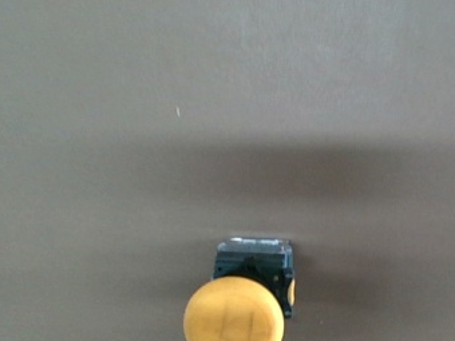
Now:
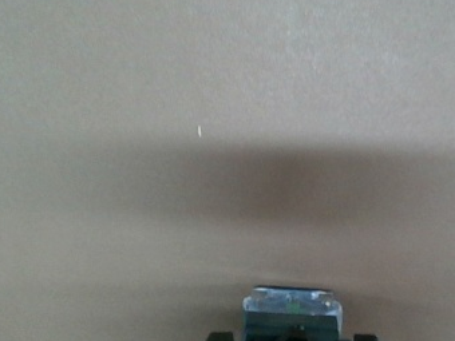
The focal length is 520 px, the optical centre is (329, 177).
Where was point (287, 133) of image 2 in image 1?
[245, 110]
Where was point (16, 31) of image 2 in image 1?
[31, 39]
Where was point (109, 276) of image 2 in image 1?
[112, 227]
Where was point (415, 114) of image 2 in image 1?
[345, 91]
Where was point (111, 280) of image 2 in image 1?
[115, 230]
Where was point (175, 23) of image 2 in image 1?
[154, 27]
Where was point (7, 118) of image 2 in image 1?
[27, 107]
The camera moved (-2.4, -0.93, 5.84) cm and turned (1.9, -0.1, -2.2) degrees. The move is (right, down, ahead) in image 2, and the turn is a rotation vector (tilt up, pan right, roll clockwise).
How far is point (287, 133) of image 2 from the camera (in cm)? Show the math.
Same point in image 1: (245, 110)
Lens distortion: small
Without the rotation = (245, 110) rotated by (-1.9, 0.1, 2.2) degrees = (249, 124)
Shift in x = 249 - 287 = -38 px
Pixels from centre = 249 - 329 = -80 px
Depth = (focal length * move right - pixels from centre * move ahead) / shift = (520 * (-2.4) - (-80) * 5.84) / (-38) = (-1248 - (-467.2)) / (-38) = -780.8 / (-38) = 20.5 cm
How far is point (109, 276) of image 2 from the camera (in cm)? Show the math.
Same point in image 1: (112, 227)
Lens distortion: small
Without the rotation = (112, 227) rotated by (-1.9, 0.1, 2.2) degrees = (110, 236)
Shift in y = 236 - 276 = -40 px
Pixels from centre = 236 - 177 = 59 px
Depth = (focal length * move down - pixels from centre * move ahead) / shift = (520 * (-0.93) - 59 * 5.84) / (-40) = (-483.6 - 344.56) / (-40) = -828.16 / (-40) = 20.7 cm
